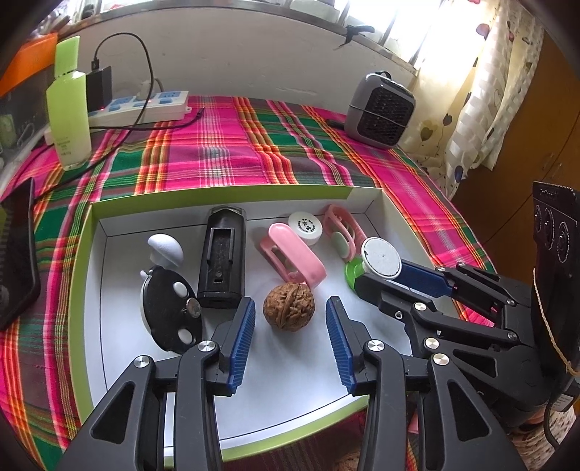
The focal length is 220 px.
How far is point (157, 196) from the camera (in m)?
0.121
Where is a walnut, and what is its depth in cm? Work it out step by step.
Location: (289, 306)
Edges: (264, 303), (314, 309)
Span in the image = √((314 − 264)² + (309 − 303)²) = 50 px
Actual span ≈ 2.8 cm
Distance from the camera = focal length × actual span / span in the image = 220 × 2.8 / 50 = 12.3 cm
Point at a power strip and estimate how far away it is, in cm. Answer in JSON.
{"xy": [166, 105], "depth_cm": 22.6}
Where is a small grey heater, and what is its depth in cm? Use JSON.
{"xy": [381, 107], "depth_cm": 29.9}
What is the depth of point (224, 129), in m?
0.260
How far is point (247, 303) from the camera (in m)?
0.108
